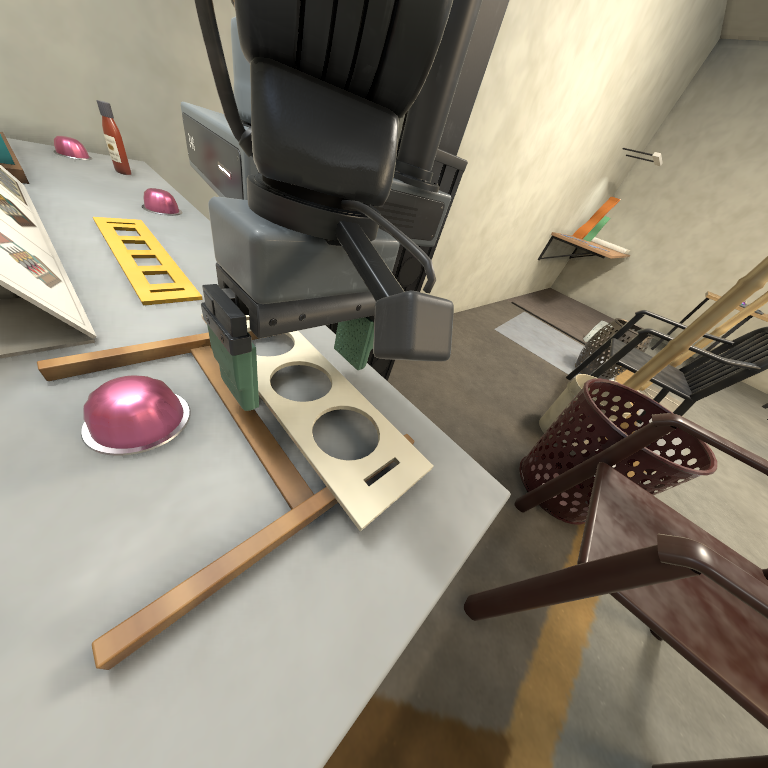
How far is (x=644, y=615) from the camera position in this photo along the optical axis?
21.01 inches

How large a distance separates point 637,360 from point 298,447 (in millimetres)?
2171

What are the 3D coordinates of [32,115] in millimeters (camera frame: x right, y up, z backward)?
(-732, 559, -561)

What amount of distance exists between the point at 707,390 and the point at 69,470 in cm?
220.3

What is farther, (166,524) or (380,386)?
(380,386)

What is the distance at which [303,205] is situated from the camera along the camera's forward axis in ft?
0.39

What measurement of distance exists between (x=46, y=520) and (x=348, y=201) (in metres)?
0.22

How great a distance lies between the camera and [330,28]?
0.303 feet

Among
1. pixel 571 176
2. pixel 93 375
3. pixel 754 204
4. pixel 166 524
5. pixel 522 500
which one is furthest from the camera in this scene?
pixel 754 204

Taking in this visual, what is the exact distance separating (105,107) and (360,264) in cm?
79.1

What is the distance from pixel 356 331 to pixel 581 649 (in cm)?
122.0

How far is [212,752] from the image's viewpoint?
100mm

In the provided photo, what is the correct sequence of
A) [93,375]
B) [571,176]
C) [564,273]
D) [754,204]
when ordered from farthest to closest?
[564,273] > [754,204] > [571,176] > [93,375]

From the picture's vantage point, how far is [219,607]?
12.9 cm

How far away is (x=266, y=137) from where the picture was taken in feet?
0.35

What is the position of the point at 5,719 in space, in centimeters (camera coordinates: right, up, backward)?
(-13.3, -11.8, -9.5)

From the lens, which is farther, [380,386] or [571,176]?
[571,176]

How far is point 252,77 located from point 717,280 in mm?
5317

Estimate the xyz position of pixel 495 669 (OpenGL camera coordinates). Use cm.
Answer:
(30.6, -78.3, -73.9)

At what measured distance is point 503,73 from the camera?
127.6 cm

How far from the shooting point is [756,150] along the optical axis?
284.0 centimetres

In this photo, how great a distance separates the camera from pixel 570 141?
2.06 meters

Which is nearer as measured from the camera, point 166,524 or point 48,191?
point 166,524
